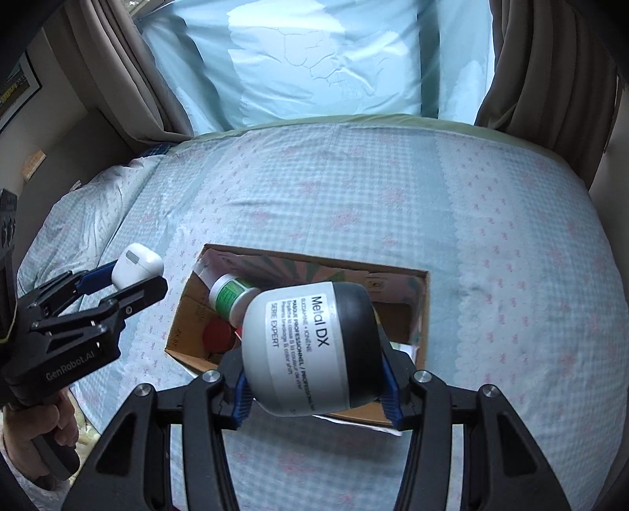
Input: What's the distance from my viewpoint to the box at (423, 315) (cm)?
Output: 22.7
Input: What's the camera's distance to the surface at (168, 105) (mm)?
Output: 730
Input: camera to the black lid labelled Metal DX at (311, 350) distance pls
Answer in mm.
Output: 76
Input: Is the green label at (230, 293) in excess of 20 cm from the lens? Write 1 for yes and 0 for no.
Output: 1
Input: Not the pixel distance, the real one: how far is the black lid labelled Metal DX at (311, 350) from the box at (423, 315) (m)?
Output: 0.190
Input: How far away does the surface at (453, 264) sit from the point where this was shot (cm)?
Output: 33.2
